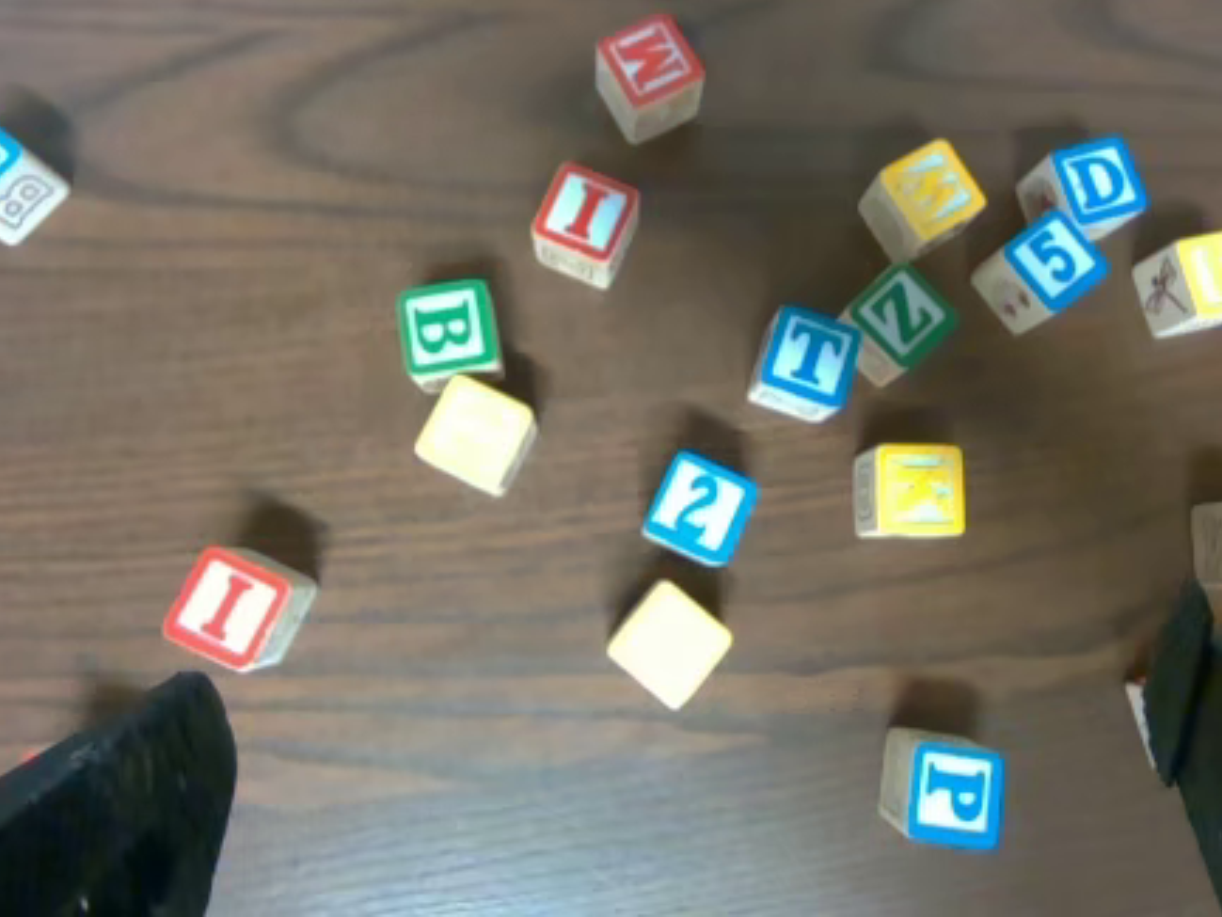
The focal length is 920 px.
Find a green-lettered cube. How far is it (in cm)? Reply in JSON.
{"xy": [447, 311], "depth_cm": 30.9}
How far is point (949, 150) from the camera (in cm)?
33.6
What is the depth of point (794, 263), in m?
0.355
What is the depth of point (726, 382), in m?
0.344
